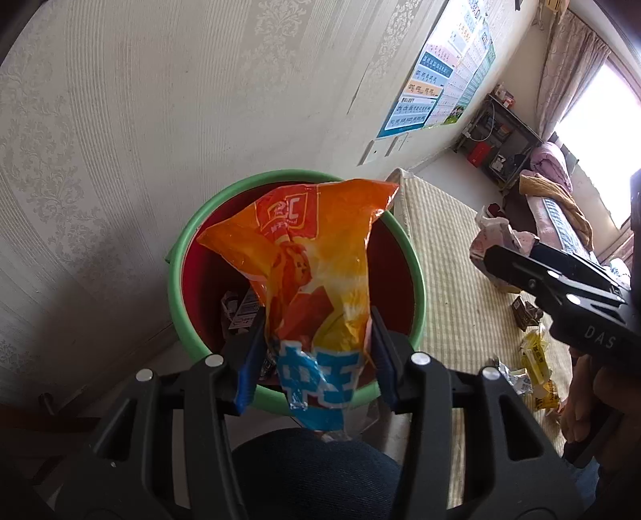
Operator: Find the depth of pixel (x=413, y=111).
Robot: Approximately 66.0 centimeters.
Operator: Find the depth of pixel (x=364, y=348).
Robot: Approximately 8.9 centimeters.
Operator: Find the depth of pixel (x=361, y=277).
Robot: Approximately 9.2 centimeters.
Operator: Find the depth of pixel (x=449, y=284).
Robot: Approximately 29.6 centimeters.
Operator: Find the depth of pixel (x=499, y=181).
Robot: Approximately 196.6 centimeters.
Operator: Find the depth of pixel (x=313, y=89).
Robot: Approximately 31.1 centimeters.
